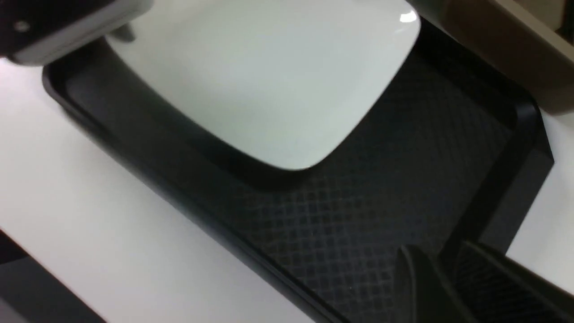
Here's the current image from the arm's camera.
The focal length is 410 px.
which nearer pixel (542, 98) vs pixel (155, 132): pixel (155, 132)
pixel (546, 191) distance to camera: 40 centimetres
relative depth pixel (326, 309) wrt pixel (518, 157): -6 centimetres
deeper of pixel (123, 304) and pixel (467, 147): pixel (467, 147)
